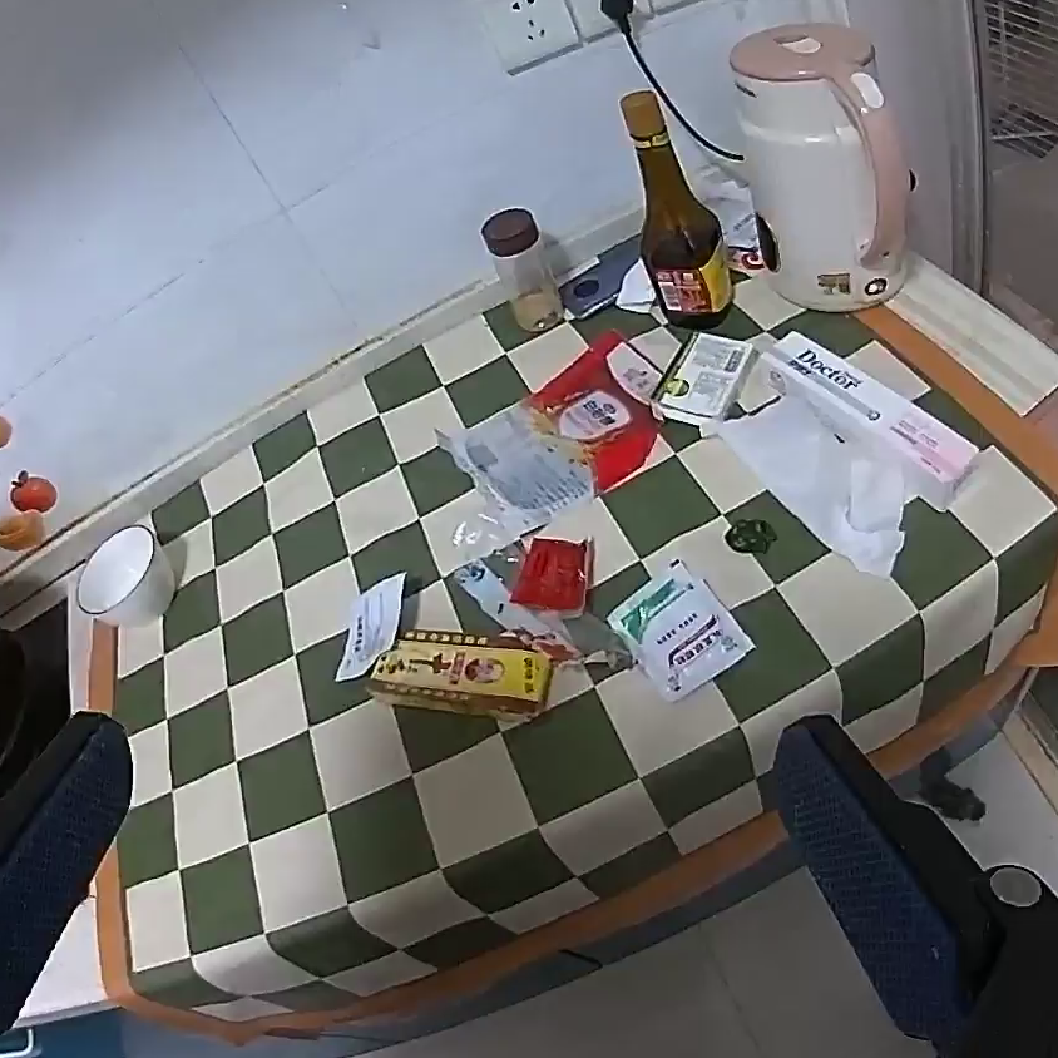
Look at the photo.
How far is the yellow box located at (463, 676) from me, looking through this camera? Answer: about 59.7 centimeters
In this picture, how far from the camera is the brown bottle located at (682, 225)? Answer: about 68.0 centimeters
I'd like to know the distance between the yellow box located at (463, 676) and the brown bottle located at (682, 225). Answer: about 45.6 centimeters
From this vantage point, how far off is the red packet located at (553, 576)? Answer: about 63.1 centimeters
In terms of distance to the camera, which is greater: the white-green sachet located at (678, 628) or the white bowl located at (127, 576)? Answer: the white bowl
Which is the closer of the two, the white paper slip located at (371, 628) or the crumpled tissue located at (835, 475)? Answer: the crumpled tissue
